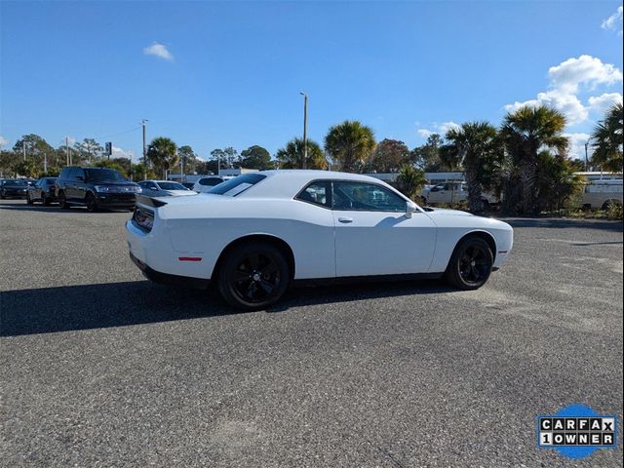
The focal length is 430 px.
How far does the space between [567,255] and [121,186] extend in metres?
15.4

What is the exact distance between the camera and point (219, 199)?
4.65 m

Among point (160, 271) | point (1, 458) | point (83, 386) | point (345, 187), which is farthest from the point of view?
point (345, 187)

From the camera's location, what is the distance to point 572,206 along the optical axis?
1995cm

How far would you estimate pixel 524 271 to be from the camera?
6.85 metres

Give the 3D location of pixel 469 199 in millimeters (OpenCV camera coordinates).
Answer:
(8173, -1797, 22562)

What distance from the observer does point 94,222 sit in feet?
43.2

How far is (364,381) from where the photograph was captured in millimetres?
3055

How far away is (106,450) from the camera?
89.6 inches

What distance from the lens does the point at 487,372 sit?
320cm

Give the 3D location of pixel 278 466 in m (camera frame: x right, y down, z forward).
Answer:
(-0.17, 1.16, 2.16)

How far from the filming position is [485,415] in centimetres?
263

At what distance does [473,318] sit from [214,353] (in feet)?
8.65

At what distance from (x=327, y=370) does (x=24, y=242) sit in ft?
27.8

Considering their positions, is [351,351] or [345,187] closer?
[351,351]

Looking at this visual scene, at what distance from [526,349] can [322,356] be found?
1.72 metres

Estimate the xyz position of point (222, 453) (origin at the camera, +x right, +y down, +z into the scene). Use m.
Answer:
(-0.46, 1.14, 2.26)

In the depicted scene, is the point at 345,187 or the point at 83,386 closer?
the point at 83,386

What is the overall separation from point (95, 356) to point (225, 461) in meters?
1.77

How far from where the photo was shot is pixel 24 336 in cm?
380

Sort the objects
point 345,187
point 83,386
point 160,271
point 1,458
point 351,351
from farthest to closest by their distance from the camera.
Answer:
point 345,187, point 160,271, point 351,351, point 83,386, point 1,458

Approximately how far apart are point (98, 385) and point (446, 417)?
2291 millimetres
